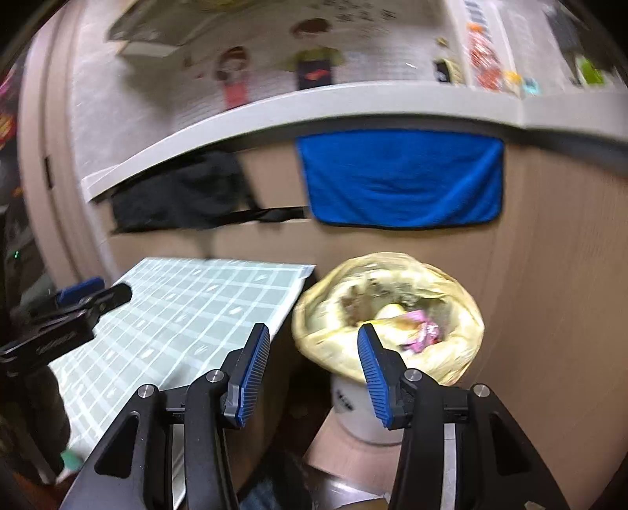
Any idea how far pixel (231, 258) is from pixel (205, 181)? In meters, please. About 0.198 m apart.
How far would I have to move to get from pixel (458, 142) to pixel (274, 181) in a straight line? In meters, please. approx 0.339 m
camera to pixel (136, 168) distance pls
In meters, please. 0.494 m from the camera.
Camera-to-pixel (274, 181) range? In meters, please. That's 0.439 m.
